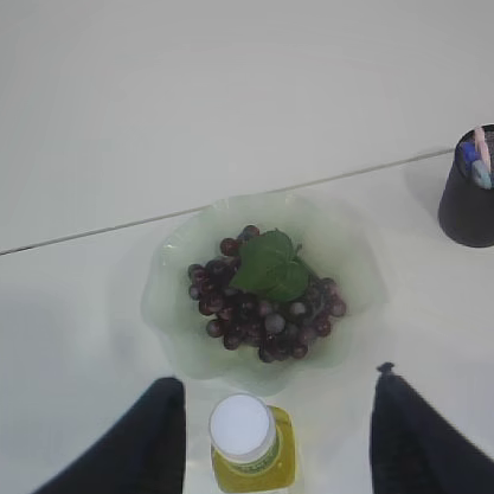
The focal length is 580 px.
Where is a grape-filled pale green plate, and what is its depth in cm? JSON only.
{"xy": [333, 242], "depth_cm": 60.2}
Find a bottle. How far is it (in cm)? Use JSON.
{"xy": [255, 461], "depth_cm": 35.9}
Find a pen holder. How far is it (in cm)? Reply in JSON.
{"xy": [478, 216], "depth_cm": 57.4}
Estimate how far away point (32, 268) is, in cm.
66.2
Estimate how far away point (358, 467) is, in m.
0.530
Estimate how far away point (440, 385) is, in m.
0.558
